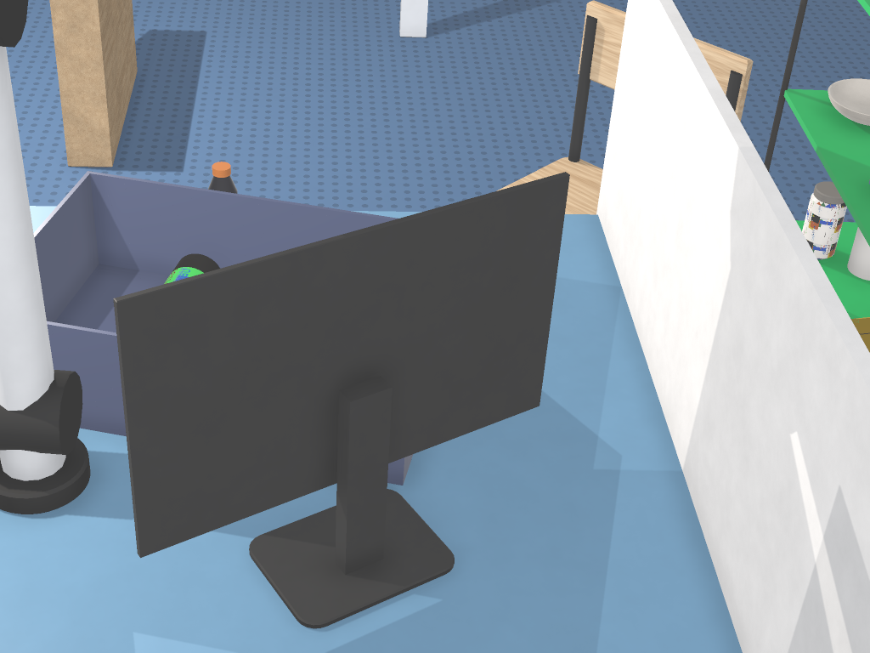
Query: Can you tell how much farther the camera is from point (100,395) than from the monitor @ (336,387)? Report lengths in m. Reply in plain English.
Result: About 0.31 meters.
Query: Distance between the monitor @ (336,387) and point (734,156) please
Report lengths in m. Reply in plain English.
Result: I'd say 0.57 meters.
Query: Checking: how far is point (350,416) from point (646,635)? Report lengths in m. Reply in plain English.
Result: Looks like 0.45 meters.
